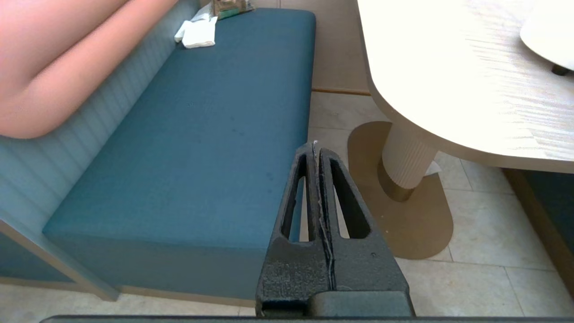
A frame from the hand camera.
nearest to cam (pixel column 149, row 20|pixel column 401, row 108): pixel column 401, row 108
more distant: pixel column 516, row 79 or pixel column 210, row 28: pixel column 210, row 28
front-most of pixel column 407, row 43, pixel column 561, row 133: pixel column 561, row 133
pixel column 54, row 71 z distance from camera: 51.9 cm
